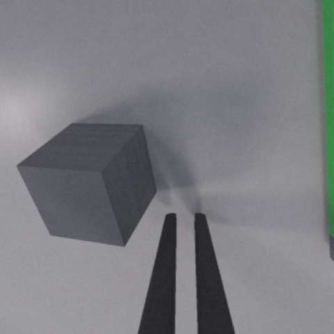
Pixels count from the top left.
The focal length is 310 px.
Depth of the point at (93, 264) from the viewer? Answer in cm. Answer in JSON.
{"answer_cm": 17.3}
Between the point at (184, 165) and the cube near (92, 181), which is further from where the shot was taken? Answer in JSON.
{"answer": "point at (184, 165)"}
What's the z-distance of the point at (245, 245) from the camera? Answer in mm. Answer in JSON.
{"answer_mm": 126}
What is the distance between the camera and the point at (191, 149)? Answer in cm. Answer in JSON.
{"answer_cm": 10.9}
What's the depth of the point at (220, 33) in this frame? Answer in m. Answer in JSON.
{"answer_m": 0.085}
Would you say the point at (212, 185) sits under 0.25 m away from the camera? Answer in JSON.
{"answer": true}
